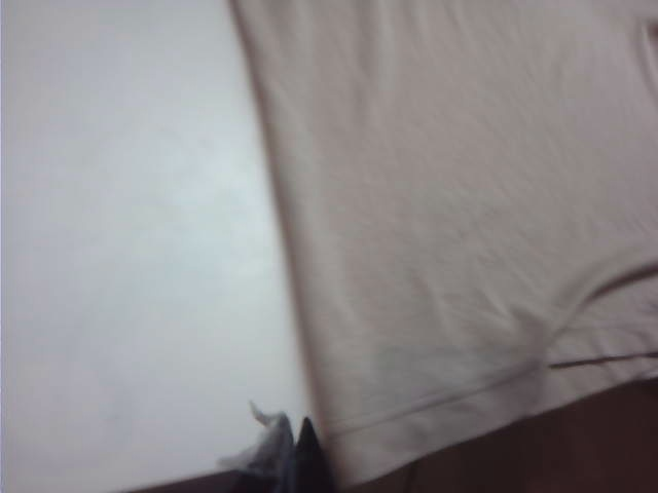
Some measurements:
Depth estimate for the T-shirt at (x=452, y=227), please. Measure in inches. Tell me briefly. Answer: Maybe 11.4 in.
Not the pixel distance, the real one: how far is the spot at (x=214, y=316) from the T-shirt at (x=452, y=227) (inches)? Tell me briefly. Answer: Around 6.2 in.
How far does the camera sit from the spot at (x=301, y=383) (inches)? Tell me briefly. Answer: Its depth is about 8.3 in.
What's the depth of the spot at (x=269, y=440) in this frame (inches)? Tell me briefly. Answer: About 7.7 in.
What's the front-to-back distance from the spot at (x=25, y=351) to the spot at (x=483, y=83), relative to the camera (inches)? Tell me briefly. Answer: 7.8 in farther.
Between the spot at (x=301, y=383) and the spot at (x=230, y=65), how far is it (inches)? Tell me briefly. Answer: Approximately 7.6 in.
